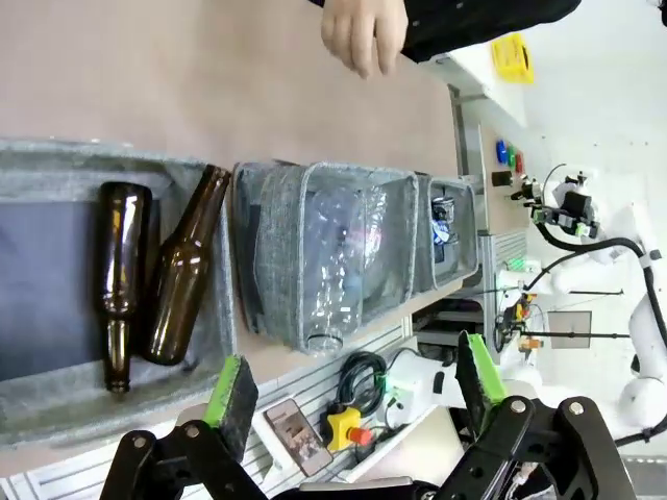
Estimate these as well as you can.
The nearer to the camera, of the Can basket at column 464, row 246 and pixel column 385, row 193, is pixel column 385, row 193.
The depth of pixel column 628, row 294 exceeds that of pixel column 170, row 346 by 190.7 cm.
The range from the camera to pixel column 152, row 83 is 36.0 cm.
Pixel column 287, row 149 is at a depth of 52.6 cm.
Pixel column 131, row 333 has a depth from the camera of 32.6 cm.
